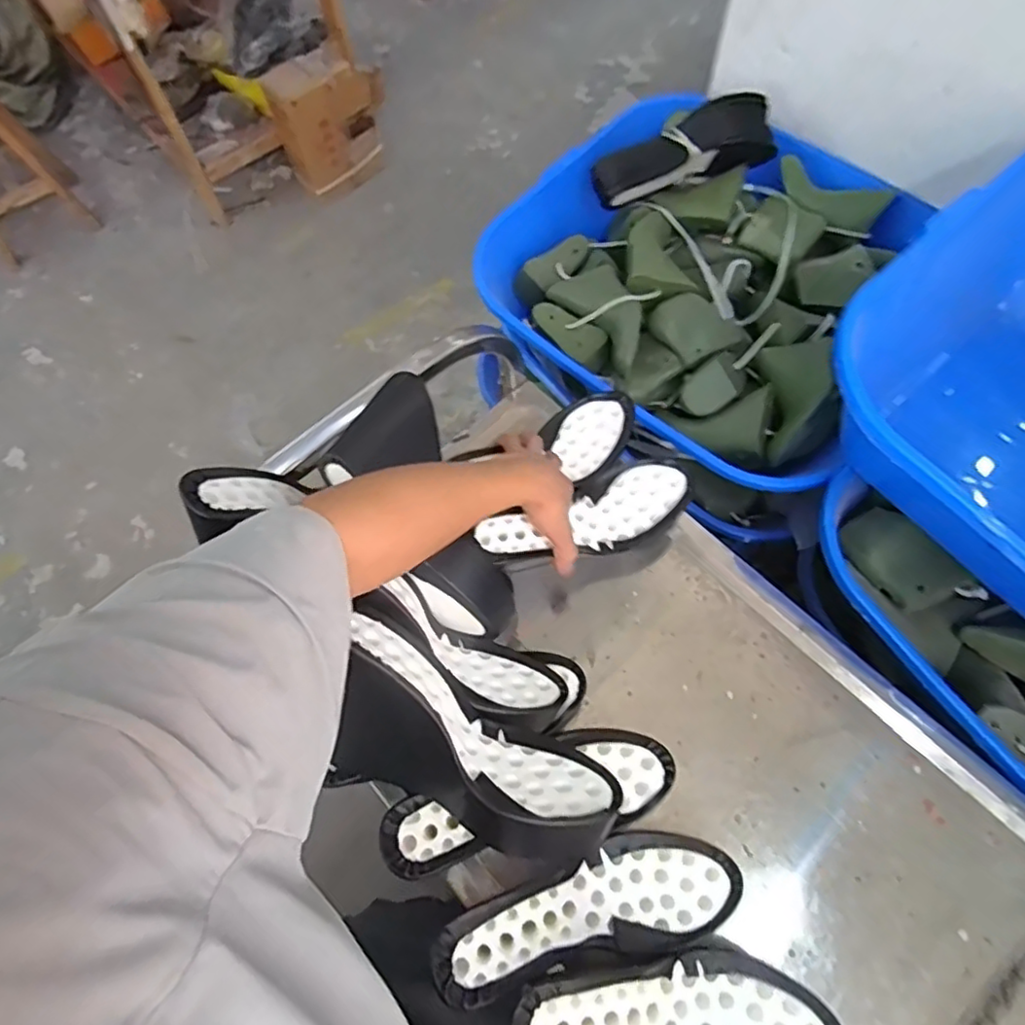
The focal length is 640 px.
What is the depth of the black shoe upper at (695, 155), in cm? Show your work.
Edge pixels: (590, 179), (768, 123)
Real size ≈ 27.3 cm
Size in pixels = √((768 − 590)² + (179 − 123)²) = 187 px
Depth = focal length × real size / size in pixels = 640 × 27.3 / 187 = 93.4 cm
